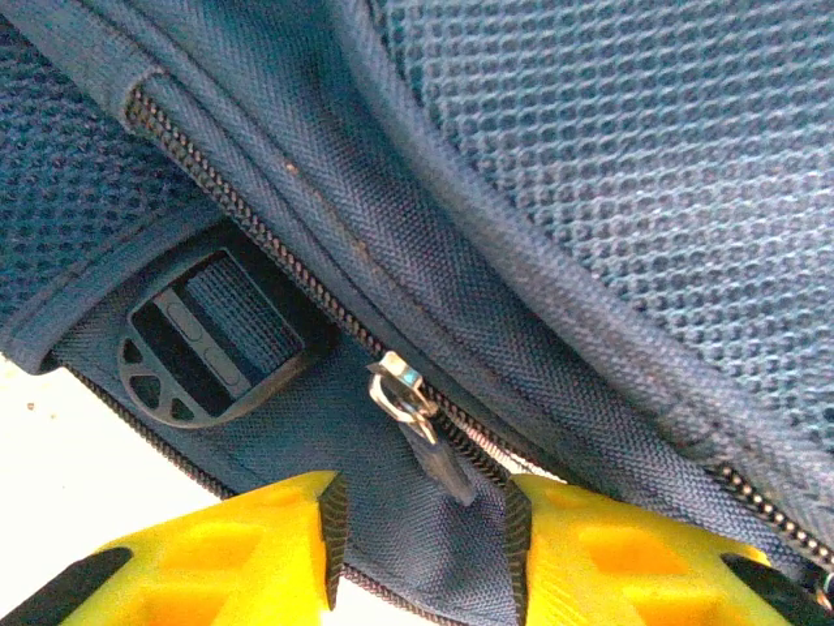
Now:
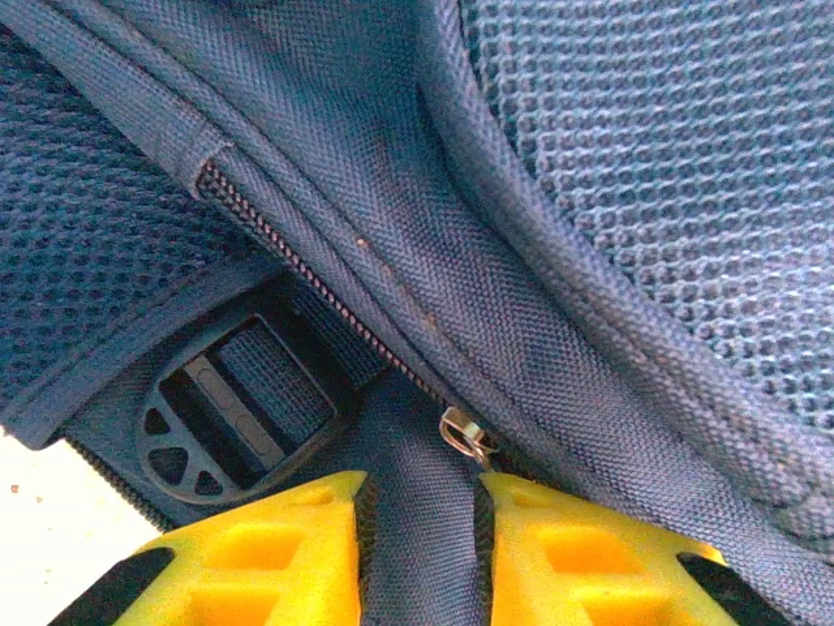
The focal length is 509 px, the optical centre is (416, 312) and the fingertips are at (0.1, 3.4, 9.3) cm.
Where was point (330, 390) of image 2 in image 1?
[296, 322]
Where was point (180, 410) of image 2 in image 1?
[152, 340]
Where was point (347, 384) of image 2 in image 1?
[317, 316]
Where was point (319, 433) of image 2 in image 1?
[288, 365]
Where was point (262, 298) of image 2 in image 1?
[223, 233]
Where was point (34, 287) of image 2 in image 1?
[9, 223]
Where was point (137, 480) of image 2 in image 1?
[126, 402]
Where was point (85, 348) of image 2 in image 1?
[60, 282]
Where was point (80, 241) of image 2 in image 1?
[49, 178]
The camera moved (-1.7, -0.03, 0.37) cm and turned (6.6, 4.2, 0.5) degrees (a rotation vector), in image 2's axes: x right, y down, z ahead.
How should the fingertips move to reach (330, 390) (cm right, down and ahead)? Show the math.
Match in image 1: (296, 322)
Lens distortion: small
With the camera's turn undone = (296, 322) rotated by (-6.6, -4.2, -0.5) degrees = (255, 383)
Shift in x = 255 - 330 = -75 px
Pixels from centre = 255 - 416 = -161 px
Depth = (focal length * move right - pixels from centre * move ahead) / shift = (509 * (-1.7) - (-161) * 0.37) / (-75) = (-865.3 - (-59.57)) / (-75) = -805.73 / (-75) = 10.7 cm
Right of the camera = (x - centre x) * depth / focal length = (330 - 416) * 10.7 / 509 = -1.8 cm
Down from the camera = (y - centre y) * depth / focal length = (390 - 312) * 10.7 / 509 = 1.6 cm
From the fingertips = (right, down, depth) - fingertips = (-1.8, 1.6, 10.7) - (0.1, 3.4, 9.3) = (-1.9, -1.8, 1.4) cm
Would closing now pinch that exact spot? no
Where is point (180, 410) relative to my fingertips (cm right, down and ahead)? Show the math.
Match in image 1: (152, 340)
Lens distortion: small
With the camera's turn undone = (152, 340) rotated by (-6.6, -4.2, -0.5) degrees = (99, 405)
Shift in x = 99 - 180 = -81 px
Pixels from centre = 99 - 416 = -317 px
Depth = (focal length * move right - pixels from centre * move ahead) / shift = (509 * (-1.7) - (-317) * 0.37) / (-81) = (-865.3 - (-117.29)) / (-81) = -748.01 / (-81) = 9.2 cm
Right of the camera = (x - centre x) * depth / focal length = (180 - 416) * 9.2 / 509 = -4.3 cm
Down from the camera = (y - centre y) * depth / focal length = (410 - 312) * 9.2 / 509 = 1.8 cm
From the fingertips = (right, down, depth) - fingertips = (-4.3, 1.8, 9.2) - (0.1, 3.4, 9.3) = (-4.4, -1.6, -0.1) cm
Would closing now pinch that exact spot? maybe
